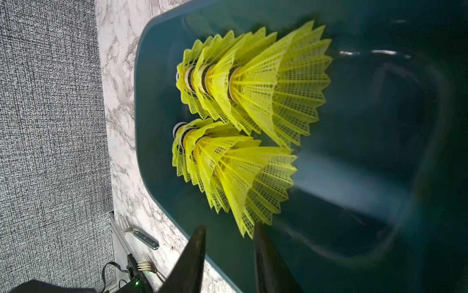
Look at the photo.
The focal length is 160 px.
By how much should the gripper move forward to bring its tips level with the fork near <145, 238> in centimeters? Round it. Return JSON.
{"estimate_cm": 19}

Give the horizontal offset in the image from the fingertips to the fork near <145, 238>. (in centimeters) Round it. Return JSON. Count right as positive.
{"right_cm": -20}

